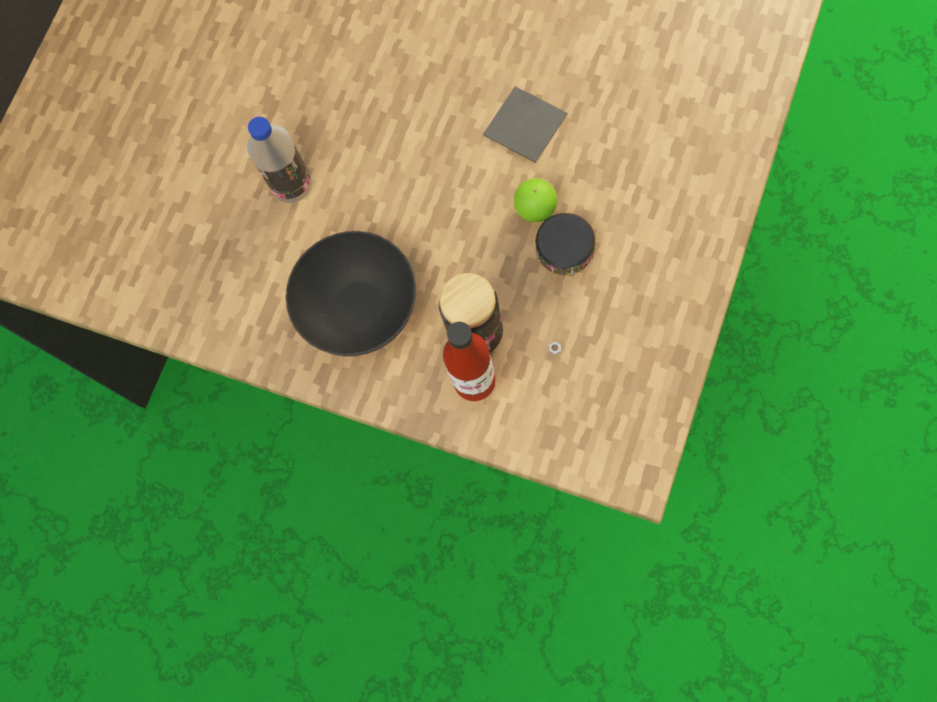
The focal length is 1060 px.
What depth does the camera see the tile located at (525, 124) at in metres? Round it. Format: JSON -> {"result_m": 1.6}
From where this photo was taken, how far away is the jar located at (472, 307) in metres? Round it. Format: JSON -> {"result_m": 1.4}
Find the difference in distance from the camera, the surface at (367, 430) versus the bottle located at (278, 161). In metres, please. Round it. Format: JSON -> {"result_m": 0.9}
